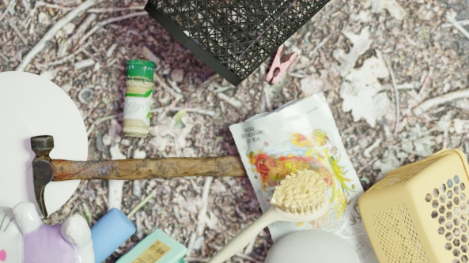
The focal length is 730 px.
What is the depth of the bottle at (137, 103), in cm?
103.7
